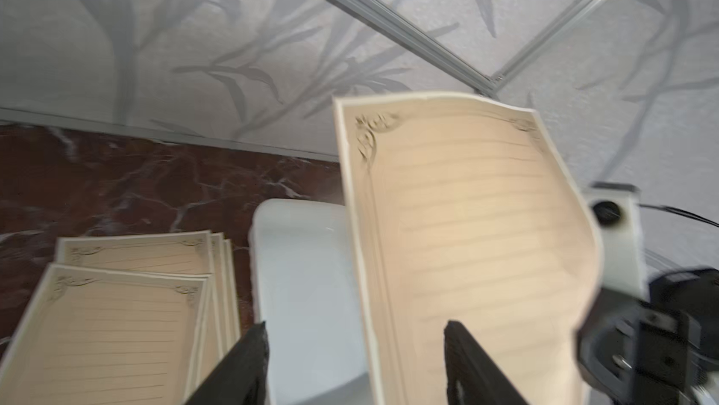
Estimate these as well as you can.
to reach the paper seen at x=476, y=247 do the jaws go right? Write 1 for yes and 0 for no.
1
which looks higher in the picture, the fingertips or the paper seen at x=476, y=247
the paper seen at x=476, y=247
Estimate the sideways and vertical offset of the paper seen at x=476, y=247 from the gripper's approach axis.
right 2.9in, down 1.1in
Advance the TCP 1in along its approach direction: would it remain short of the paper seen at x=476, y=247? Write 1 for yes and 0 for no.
1
